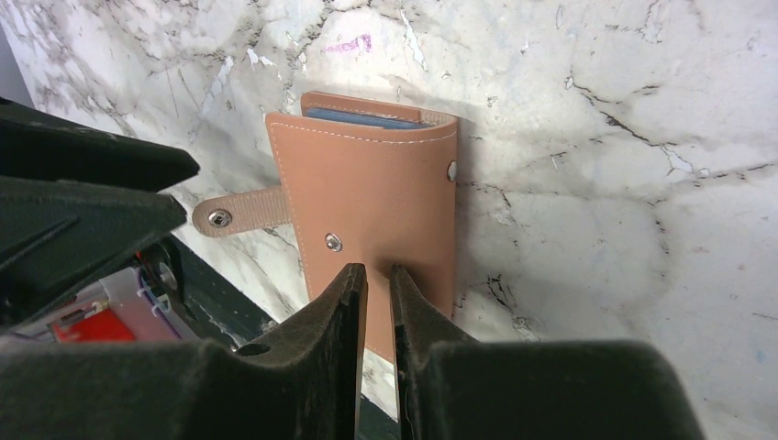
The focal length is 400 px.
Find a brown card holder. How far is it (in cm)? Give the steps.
Pixel: (363, 199)
Edge pixels: (269, 134), (455, 262)
Size in pixels = √((455 − 269)² + (262 − 134)²) = 226 px
Actual size ≈ 8.5 cm
Distance = focal length × actual size ÷ size in pixels = 400 × 8.5 ÷ 226 = 15.0 cm
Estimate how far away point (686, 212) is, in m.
0.096
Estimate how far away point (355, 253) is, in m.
0.158
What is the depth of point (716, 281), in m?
0.098
